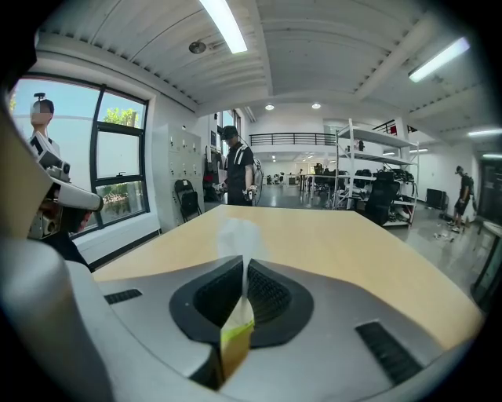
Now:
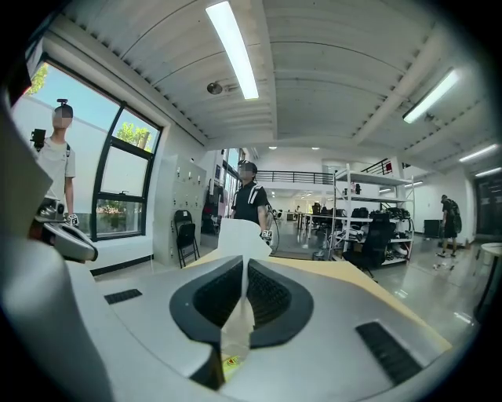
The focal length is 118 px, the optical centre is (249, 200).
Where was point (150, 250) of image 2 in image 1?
[157, 224]
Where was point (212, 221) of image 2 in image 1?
[214, 188]
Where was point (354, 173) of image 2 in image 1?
[358, 129]
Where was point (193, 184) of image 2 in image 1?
[189, 152]
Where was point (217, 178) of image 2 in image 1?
[213, 145]
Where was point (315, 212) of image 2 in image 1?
[318, 173]
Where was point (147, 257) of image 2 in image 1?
[155, 232]
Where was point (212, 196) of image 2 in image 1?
[210, 164]
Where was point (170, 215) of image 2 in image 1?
[170, 186]
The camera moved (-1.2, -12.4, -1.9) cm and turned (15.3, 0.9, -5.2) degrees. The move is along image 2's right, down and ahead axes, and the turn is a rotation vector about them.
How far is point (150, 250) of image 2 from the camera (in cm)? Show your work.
In image 1: (157, 224)
Lens distortion: too large to triangulate
Depth ≈ 162.7 cm
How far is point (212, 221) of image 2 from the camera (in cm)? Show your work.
In image 1: (214, 188)
Lens distortion: small
With the camera's turn undone = (214, 188) rotated by (-15.3, -0.9, 5.2) degrees = (212, 216)
Disparity in y = 216 − 221 = -5 px, too small to triangulate
Depth ≈ 302.2 cm
